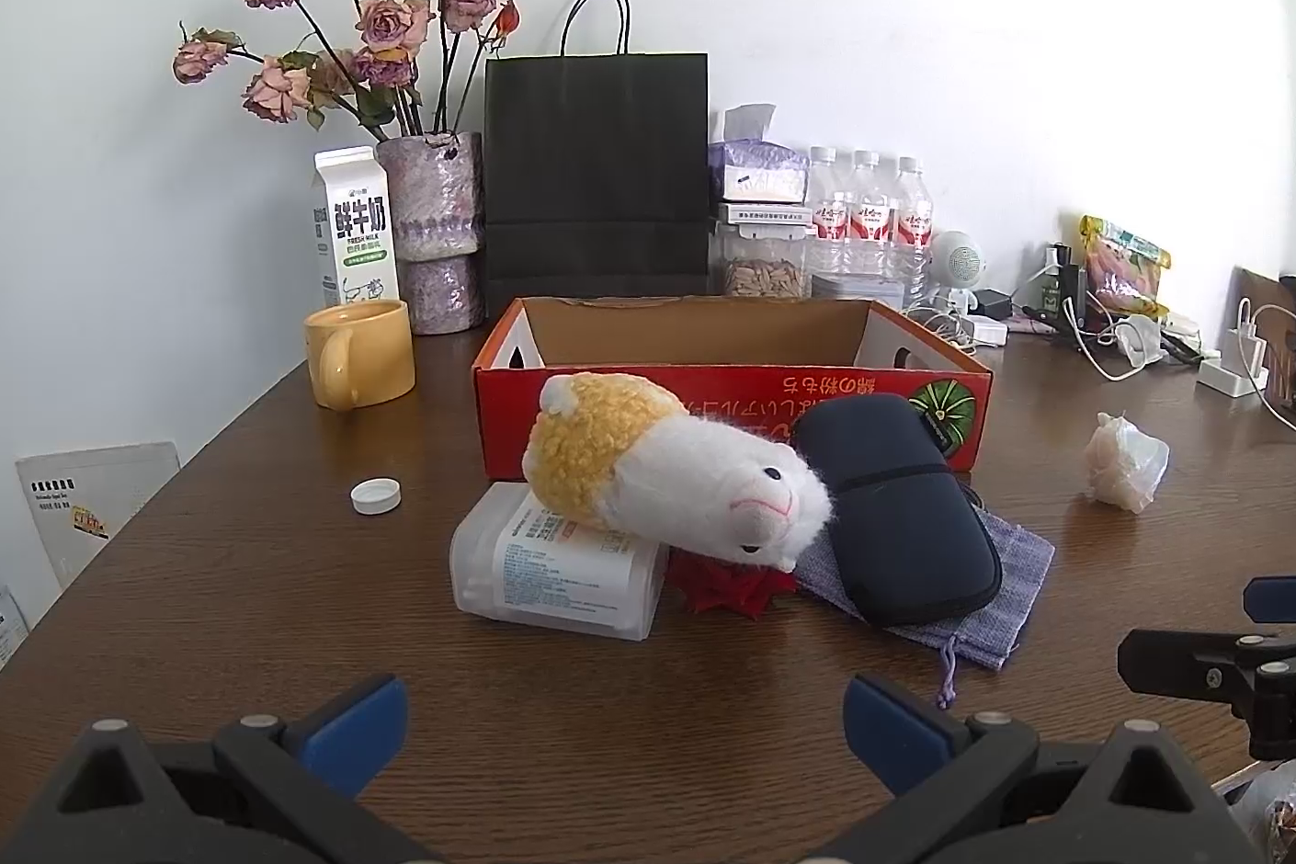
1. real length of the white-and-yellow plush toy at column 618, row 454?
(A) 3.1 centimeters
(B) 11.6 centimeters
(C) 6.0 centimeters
B
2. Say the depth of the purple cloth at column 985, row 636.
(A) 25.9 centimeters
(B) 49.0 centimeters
A
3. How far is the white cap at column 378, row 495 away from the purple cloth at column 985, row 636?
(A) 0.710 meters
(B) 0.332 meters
B
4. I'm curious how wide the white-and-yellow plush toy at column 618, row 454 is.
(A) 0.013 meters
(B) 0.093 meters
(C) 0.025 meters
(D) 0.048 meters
D
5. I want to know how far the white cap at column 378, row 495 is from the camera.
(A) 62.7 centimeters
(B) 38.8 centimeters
B
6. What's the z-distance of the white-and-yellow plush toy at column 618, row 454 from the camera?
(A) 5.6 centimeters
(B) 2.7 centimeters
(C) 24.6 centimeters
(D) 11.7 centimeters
C
